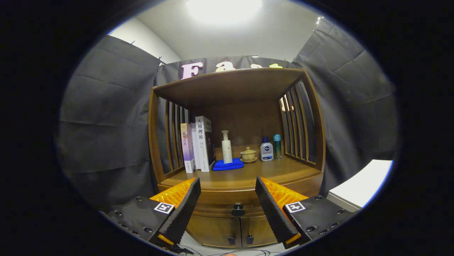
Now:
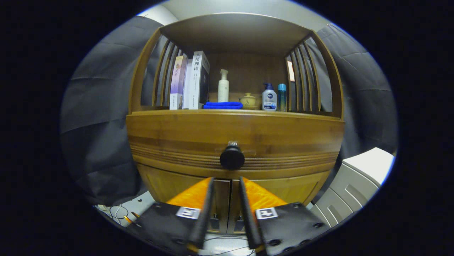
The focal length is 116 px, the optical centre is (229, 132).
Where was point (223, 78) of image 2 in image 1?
[225, 138]
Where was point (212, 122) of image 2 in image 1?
[224, 195]
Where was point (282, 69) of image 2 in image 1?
[276, 113]
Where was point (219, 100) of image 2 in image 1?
[224, 159]
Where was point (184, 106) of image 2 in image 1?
[197, 169]
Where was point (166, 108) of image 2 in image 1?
[183, 170]
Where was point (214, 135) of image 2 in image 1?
[226, 201]
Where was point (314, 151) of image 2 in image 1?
hidden
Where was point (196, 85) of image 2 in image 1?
[204, 151]
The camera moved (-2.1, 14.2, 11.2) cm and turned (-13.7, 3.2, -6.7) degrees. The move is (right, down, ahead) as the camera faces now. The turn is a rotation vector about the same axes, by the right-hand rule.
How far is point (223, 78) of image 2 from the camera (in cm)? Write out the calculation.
Same point in image 1: (225, 138)
Lens distortion: too large to triangulate
Depth ≈ 42.1 cm
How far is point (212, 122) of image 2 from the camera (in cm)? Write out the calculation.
Same point in image 1: (224, 195)
Lens distortion: too large to triangulate
Depth ≈ 19.8 cm
